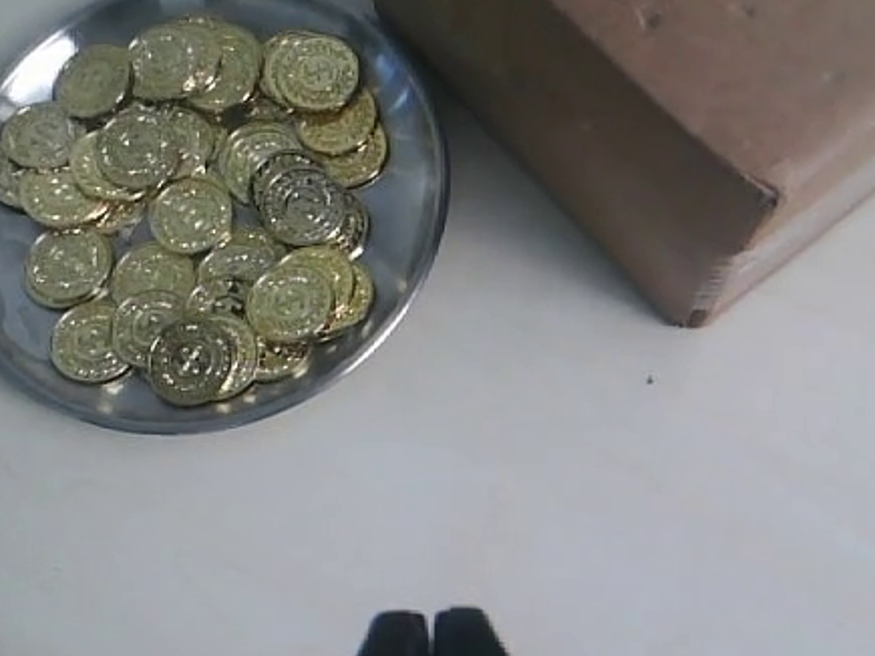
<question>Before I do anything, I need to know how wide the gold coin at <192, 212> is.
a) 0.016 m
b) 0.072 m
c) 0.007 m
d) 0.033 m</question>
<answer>d</answer>
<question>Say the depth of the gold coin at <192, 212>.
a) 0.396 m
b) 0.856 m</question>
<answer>a</answer>
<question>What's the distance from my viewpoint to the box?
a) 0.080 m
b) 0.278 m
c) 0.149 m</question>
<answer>b</answer>
